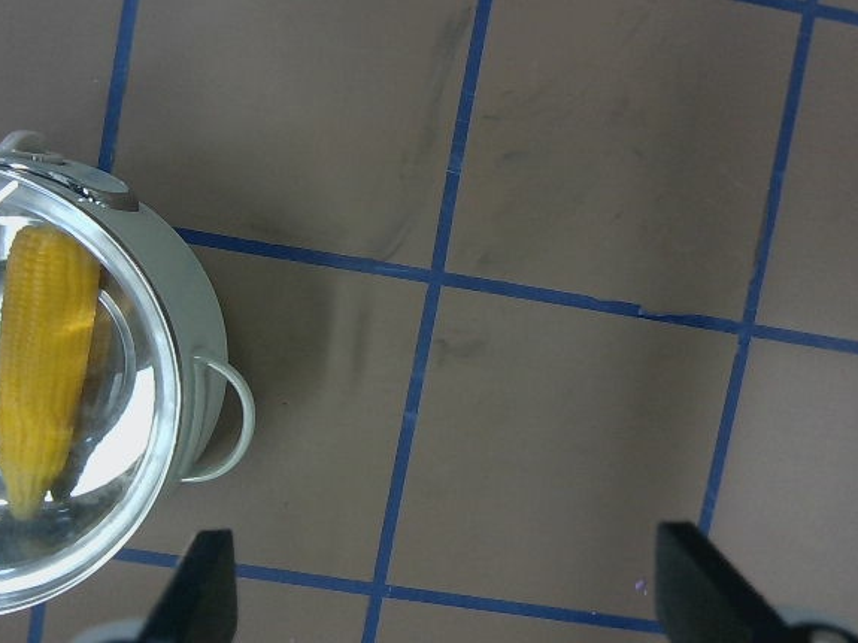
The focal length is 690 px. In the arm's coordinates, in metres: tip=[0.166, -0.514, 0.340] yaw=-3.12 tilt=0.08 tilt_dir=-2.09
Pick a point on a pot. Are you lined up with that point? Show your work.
Pot: pixel (157, 373)
Going straight down, the gripper lands at: (387, 354)
Error right in the image ≈ -0.128 m
Error up in the image ≈ 0.008 m, ignoring height (the point only appears below the landing spot because of the viewpoint)
Image right, in the arm's axes = (cos(yaw), sin(yaw)) = (cos(-3.12), sin(-3.12)) = (-1.000, -0.022)
Image up, in the arm's axes = (-sin(yaw), cos(yaw)) = (0.022, -1.000)
Move = error right · image right + error up · image up = -0.128 · (-1.000, -0.022) + 0.008 · (0.022, -1.000) = (0.128, -0.005) m
Goal = tip + move = (0.166, -0.514) + (0.128, -0.005) = (0.294, -0.519) m
Length of the move = √(0.128² + (-0.005)²) = 0.128 m
Lined up (within 0.02 m)? 0.128 ≥ 0.02, so no
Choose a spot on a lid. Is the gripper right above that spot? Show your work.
Lid: pixel (29, 490)
Going straight down, the gripper lands at: (387, 354)
Error right in the image ≈ -0.220 m
Error up in the image ≈ -0.067 m
Image right, in the arm's axes = (cos(yaw), sin(yaw)) = (cos(-3.12), sin(-3.12)) = (-1.000, -0.022)
Image up, in the arm's axes = (-sin(yaw), cos(yaw)) = (0.022, -1.000)
Move = error right · image right + error up · image up = -0.220 · (-1.000, -0.022) + (-0.067) · (0.022, -1.000) = (0.219, 0.072) m
Goal = tip + move = (0.166, -0.514) + (0.219, 0.072) = (0.385, -0.442) m
Length of the move = √(0.219² + 0.072²) = 0.231 m
Lined up (within 0.02 m)? 0.231 ≥ 0.02, so no
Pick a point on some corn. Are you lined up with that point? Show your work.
Corn: pixel (51, 285)
Going straight down, the gripper lands at: (387, 354)
Error right in the image ≈ -0.196 m
Error up in the image ≈ 0.055 m
Image right, in the arm's axes = (cos(yaw), sin(yaw)) = (cos(-3.12), sin(-3.12)) = (-1.000, -0.022)
Image up, in the arm's axes = (-sin(yaw), cos(yaw)) = (0.022, -1.000)
Move = error right · image right + error up · image up = -0.196 · (-1.000, -0.022) + 0.055 · (0.022, -1.000) = (0.197, -0.051) m
Goal = tip + move = (0.166, -0.514) + (0.197, -0.051) = (0.363, -0.565) m
Length of the move = √(0.197² + (-0.051)²) = 0.203 m
Lined up (within 0.02 m)? 0.203 ≥ 0.02, so no
